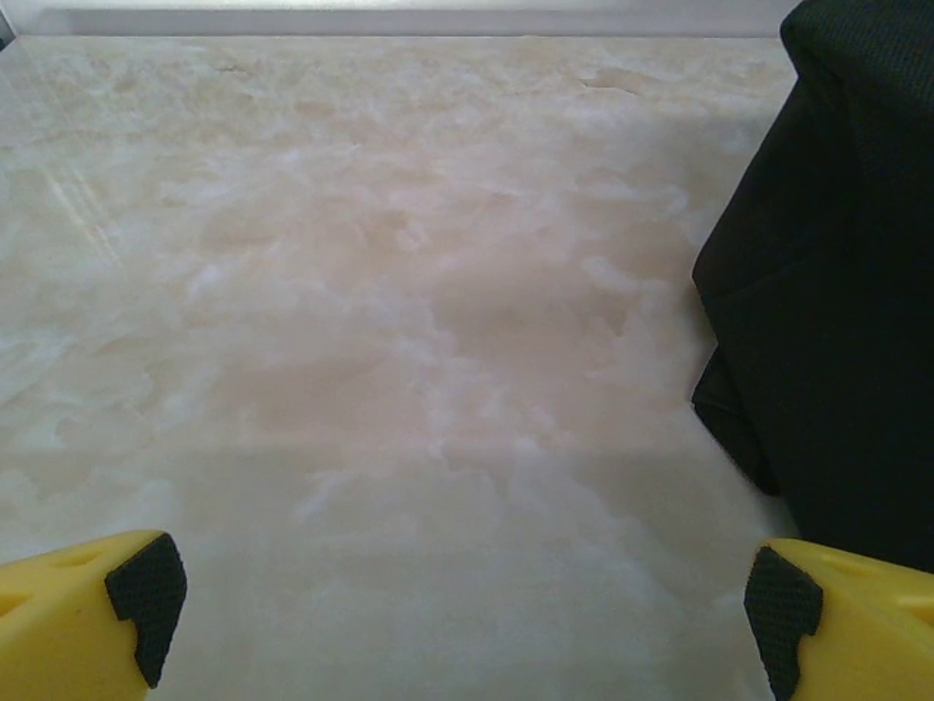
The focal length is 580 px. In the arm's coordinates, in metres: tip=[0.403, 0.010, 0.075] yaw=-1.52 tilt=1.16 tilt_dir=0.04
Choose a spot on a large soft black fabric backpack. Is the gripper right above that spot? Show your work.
Large soft black fabric backpack: pixel (815, 266)
Where the gripper would land: (452, 657)
Error right in the picture ~ 0.089 m
Error up in the picture ~ 0.077 m
Picture right, in the arm's axes = (cos(yaw), sin(yaw)) = (cos(-1.52), sin(-1.52)) = (0.051, -0.999)
Picture up, in the arm's axes = (-sin(yaw), cos(yaw)) = (0.999, 0.051)
Move = error right * picture right + error up * picture up = 0.089 * (0.051, -0.999) + 0.077 * (0.999, 0.051) = (0.081, -0.085) m
New position = tip + move = (0.403, 0.010) + (0.081, -0.085) = (0.484, -0.075) m
Length of the move = sqrt(0.081**2 + (-0.085)**2) = 0.117 m
Lined up (within 0.02 m)? 0.117 >= 0.02, so no
